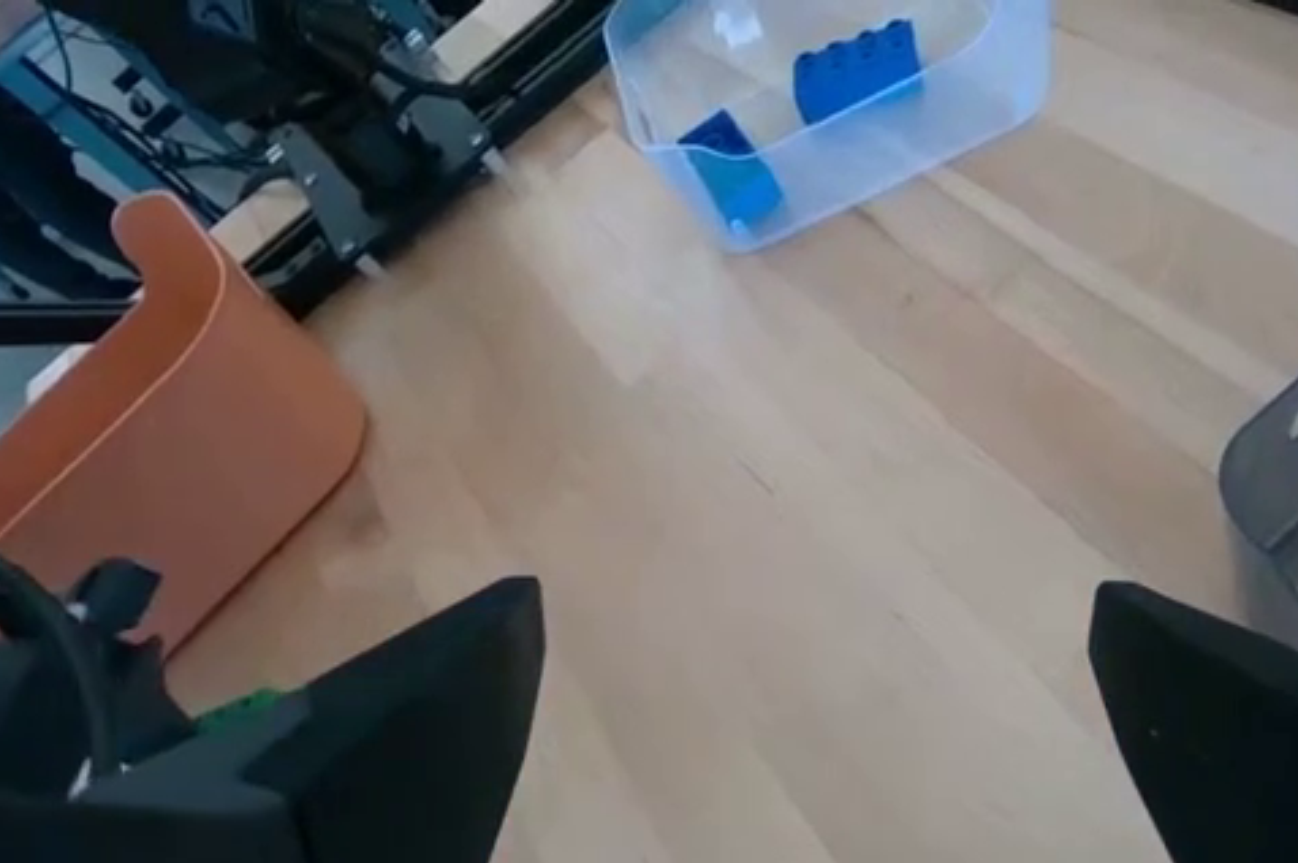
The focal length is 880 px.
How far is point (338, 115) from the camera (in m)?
0.523
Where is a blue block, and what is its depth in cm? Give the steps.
Position in the image: (867, 66)
Opposite edges: (793, 89), (915, 53)
Size in pixels = √((915 - 793)² + (89 - 53)²) = 127 px
Real size ≈ 6.3 cm
Distance = focal length · real size / size in pixels = 880 · 6.3 / 127 = 43.7 cm
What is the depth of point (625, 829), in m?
0.326
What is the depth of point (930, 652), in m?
0.313
